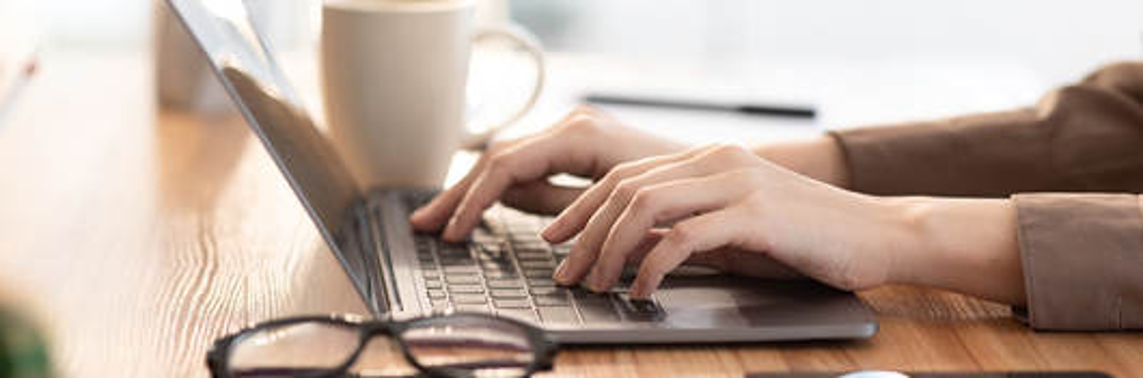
* **extra camera distance point (406, 113) compared to the shirt cuff located at (1081, 260):** 20.9 centimetres.
* **distance from camera to the laptop keyboard:** 94.3 centimetres.
* **sensor-to-dark object on desk located at (704, 106) distance:** 132.9 centimetres.
* **viewer distance to point (441, 7):** 110.2 centimetres.
* **point (177, 255) observed depth:** 99.4 centimetres.
